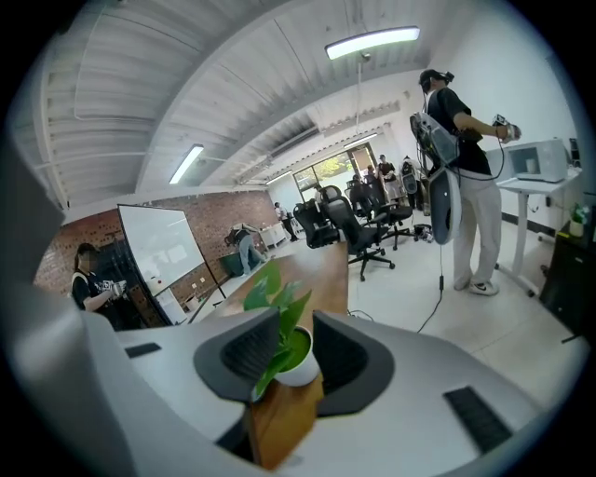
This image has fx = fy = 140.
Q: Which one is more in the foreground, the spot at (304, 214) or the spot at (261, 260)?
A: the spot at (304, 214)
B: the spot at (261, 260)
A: A
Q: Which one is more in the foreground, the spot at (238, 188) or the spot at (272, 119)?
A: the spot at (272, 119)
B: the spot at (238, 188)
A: A
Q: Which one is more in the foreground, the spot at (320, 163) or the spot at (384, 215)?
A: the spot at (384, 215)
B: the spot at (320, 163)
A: A
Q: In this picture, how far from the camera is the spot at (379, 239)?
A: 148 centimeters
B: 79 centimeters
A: A
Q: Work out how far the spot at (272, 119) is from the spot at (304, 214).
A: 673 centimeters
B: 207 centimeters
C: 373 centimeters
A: B
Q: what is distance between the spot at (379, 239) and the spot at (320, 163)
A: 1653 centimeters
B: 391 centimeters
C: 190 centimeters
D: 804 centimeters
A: B
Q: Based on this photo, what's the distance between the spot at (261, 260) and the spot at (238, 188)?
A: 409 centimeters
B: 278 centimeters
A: B
